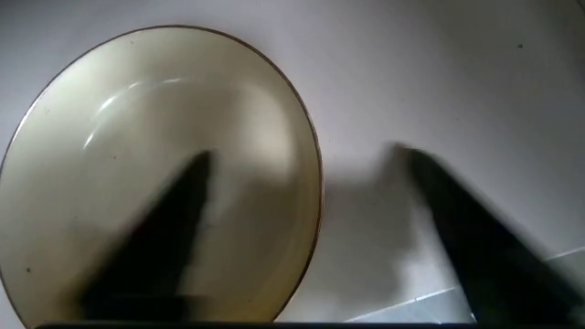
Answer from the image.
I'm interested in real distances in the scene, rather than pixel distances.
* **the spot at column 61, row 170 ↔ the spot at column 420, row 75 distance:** 21 cm.
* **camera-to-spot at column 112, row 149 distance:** 18 cm.
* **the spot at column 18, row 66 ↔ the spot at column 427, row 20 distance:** 27 cm.
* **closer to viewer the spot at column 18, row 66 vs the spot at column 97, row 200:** The spot at column 97, row 200.
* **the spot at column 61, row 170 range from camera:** 18 cm.
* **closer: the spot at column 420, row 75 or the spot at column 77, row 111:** The spot at column 420, row 75.
